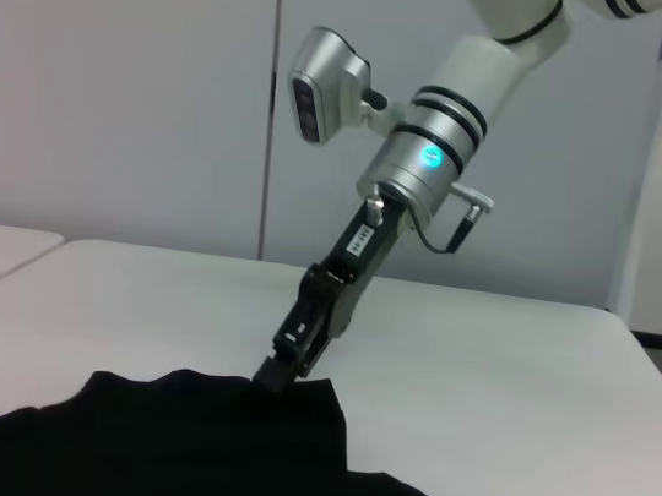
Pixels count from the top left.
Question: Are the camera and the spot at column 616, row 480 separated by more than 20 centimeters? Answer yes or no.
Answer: Yes

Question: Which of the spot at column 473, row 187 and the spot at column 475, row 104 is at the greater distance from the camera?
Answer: The spot at column 473, row 187

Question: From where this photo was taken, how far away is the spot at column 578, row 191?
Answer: 74.9 centimeters

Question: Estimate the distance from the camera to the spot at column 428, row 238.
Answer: 77.4 centimeters

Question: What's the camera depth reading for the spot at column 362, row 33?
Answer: 72.6 centimeters

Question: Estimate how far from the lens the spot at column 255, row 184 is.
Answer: 77.9 centimeters

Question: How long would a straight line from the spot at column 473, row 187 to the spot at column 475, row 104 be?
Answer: 28.5 centimeters

